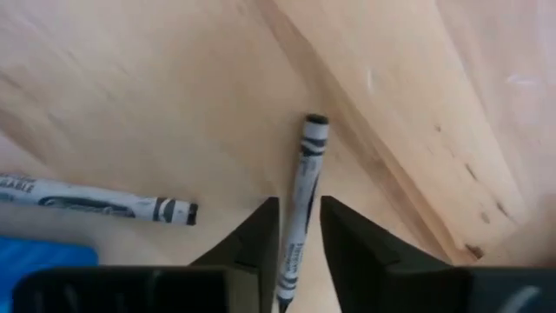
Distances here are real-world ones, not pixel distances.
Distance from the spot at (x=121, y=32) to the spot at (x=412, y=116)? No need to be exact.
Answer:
4 inches
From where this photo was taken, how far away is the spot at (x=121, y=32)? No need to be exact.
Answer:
3 inches
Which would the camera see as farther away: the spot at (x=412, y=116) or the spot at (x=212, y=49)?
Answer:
The spot at (x=412, y=116)
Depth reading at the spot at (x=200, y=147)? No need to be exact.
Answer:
4 inches
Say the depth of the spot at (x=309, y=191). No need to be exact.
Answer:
4 inches
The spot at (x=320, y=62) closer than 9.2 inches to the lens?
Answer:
Yes
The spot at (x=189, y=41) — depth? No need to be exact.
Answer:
4 inches
